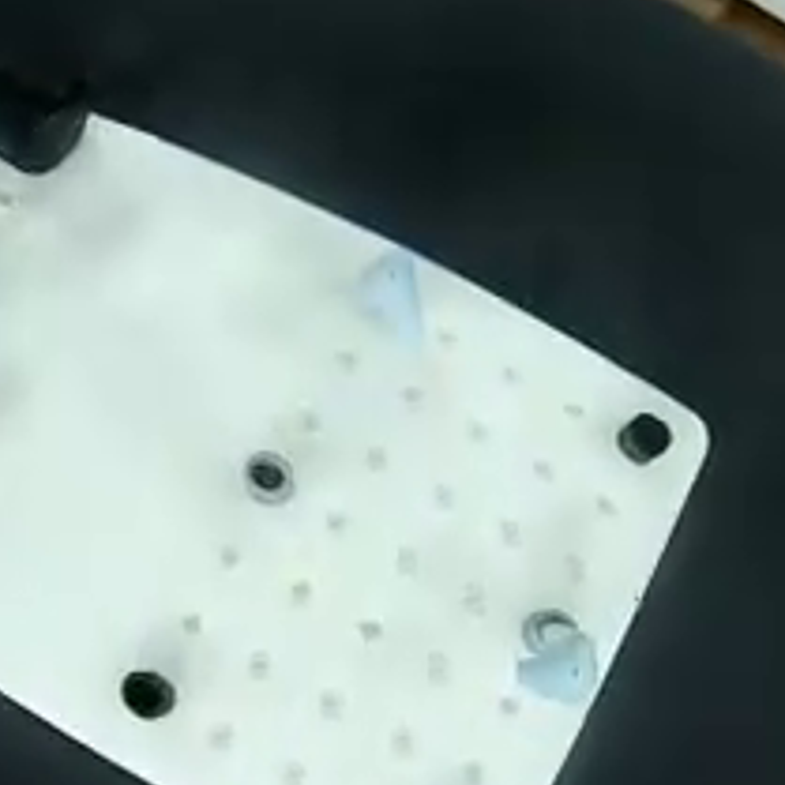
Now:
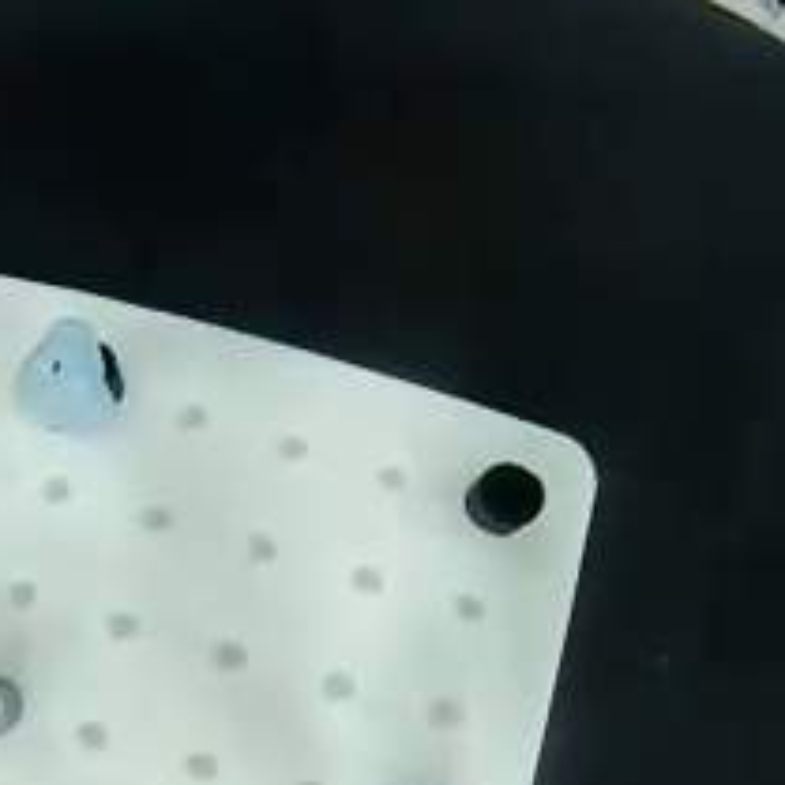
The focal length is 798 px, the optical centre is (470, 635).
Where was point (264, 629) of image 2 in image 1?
[468, 483]
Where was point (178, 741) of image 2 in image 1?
[395, 541]
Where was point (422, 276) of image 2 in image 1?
[615, 284]
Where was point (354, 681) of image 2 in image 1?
[520, 531]
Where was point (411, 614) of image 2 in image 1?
[567, 499]
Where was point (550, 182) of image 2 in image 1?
[715, 238]
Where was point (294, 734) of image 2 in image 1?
[474, 555]
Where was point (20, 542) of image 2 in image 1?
[315, 387]
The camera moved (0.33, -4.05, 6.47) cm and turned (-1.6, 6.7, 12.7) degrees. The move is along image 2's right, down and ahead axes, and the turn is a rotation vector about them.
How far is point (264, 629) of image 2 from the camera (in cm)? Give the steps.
In image 1: (468, 483)
Lens distortion: small
Corrected for the turn = (468, 483) rotated by (1.6, -6.7, -12.7) degrees = (338, 473)
Shift in y = 473 - 629 = -156 px
Pixels from centre = 473 - 635 = -162 px
Depth = (focal length · move down - pixels from centre · move ahead) / shift = (798 · (-4.05) - (-162) · 6.47) / (-156) = (-3231.9 - (-1048.14)) / (-156) = -2183.76 / (-156) = 14.0 cm
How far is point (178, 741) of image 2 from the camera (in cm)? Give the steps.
In image 1: (395, 541)
Lens distortion: too large to triangulate
Depth by eye ≈ 13.0 cm
